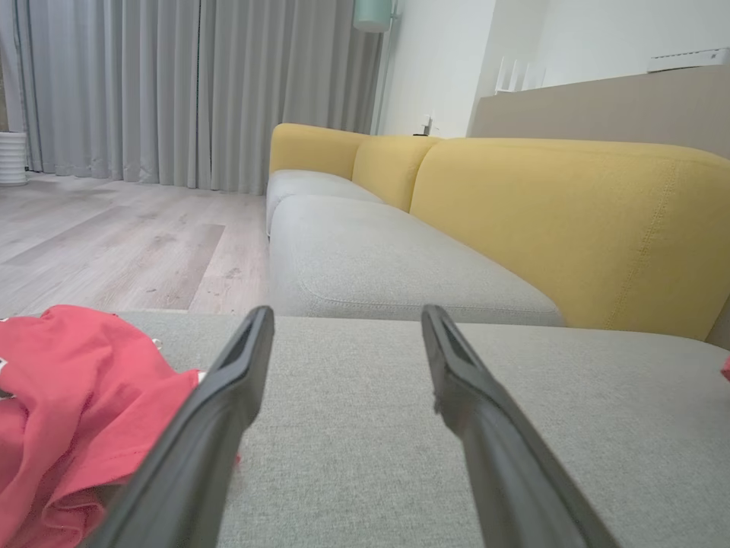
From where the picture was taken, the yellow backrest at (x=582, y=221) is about 0.81 m away.
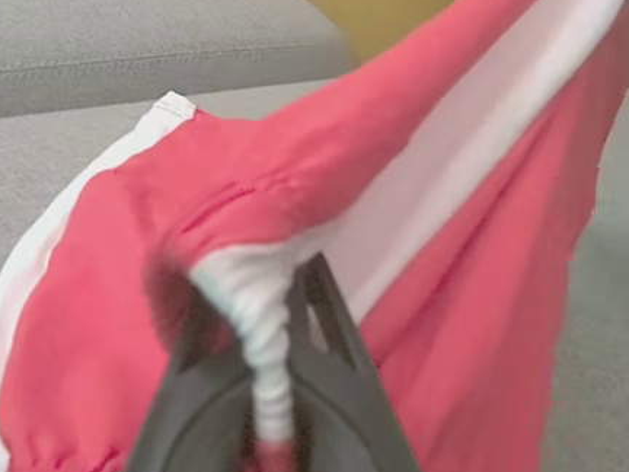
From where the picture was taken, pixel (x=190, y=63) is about 0.60 m away.
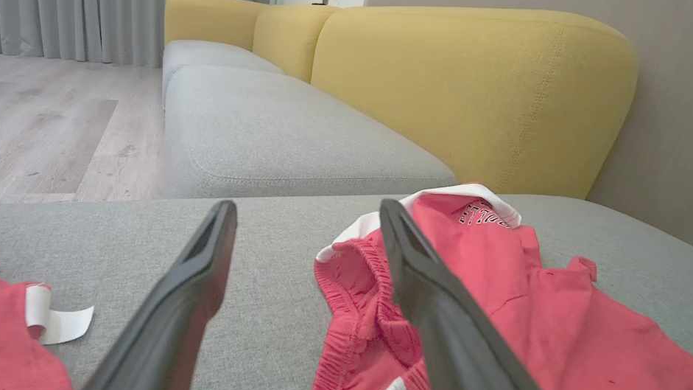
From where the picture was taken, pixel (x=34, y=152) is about 1.16 m away.
